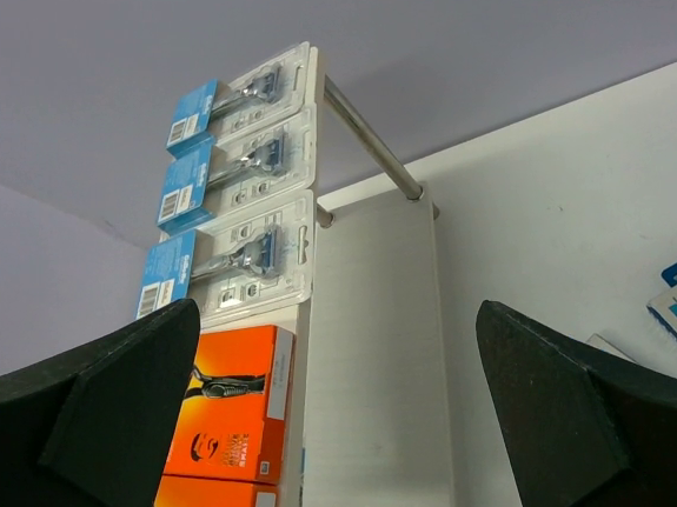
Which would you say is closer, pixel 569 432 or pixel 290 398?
pixel 569 432

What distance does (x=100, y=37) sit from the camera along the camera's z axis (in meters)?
0.578

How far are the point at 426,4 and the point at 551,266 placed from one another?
14.33 inches

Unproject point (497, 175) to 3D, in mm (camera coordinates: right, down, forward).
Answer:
(241, -118, 701)

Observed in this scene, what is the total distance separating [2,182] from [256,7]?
0.640 metres

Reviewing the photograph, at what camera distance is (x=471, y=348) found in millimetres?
621

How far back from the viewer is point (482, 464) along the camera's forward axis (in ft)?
1.831

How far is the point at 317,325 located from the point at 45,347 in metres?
0.543

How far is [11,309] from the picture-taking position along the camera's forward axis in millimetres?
823

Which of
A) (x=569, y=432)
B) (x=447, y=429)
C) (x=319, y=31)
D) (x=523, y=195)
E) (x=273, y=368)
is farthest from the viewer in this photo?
(x=523, y=195)

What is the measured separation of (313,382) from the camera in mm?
658

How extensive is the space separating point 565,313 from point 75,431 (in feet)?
1.936

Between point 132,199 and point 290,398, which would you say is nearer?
point 290,398

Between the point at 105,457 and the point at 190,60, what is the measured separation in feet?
2.032

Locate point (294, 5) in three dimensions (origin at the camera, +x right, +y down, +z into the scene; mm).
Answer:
(-52, -296, 543)

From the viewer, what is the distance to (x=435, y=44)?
59.4 cm

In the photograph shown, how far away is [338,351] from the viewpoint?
2.157ft

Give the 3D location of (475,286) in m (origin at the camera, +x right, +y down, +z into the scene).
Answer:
(0.192, 0.046, 0.652)

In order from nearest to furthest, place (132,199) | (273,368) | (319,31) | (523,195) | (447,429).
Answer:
(273,368), (447,429), (319,31), (523,195), (132,199)

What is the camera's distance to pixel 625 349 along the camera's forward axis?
52.1cm

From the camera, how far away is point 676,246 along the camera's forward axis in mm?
532

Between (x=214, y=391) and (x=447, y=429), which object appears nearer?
(x=214, y=391)

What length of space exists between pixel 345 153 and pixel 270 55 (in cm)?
23.2
